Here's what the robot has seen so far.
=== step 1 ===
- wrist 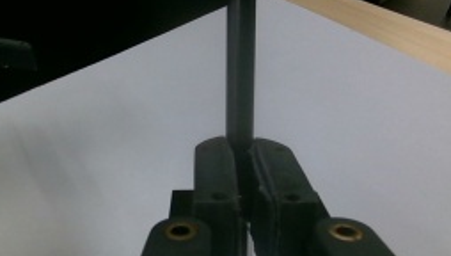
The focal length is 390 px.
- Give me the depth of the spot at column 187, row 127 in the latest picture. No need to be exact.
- About 0.39 meters from the camera.
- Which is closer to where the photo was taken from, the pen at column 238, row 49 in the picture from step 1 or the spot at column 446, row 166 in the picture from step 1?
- the pen at column 238, row 49 in the picture from step 1
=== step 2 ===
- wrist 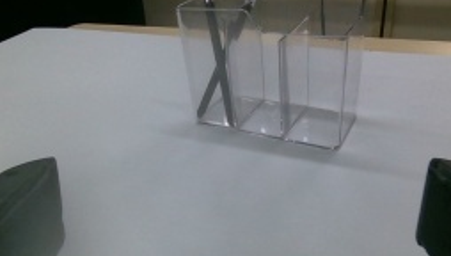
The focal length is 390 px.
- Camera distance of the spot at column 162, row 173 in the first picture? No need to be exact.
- Around 0.35 meters.
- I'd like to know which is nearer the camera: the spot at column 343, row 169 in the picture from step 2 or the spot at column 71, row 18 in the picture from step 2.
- The spot at column 343, row 169 in the picture from step 2 is closest.
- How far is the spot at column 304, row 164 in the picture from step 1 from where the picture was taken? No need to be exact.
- The camera is 0.33 meters from the spot at column 304, row 164 in the picture from step 1.
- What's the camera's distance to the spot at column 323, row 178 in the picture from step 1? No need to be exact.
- I'd say 0.32 meters.
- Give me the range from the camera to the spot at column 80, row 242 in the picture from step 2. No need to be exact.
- Maybe 0.23 meters.
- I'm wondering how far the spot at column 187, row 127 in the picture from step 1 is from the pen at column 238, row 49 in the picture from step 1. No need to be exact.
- approx 0.31 meters
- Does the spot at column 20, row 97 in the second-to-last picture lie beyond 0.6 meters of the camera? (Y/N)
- N
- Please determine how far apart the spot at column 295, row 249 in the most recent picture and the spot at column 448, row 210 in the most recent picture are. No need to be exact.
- Somewhere around 0.14 meters.
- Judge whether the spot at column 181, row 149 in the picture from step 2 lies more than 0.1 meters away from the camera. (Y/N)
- Y
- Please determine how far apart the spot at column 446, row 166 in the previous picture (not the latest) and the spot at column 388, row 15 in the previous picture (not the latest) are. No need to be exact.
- Somewhere around 0.30 meters.
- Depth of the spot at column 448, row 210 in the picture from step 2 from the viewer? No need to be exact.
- Somewhere near 0.08 meters.
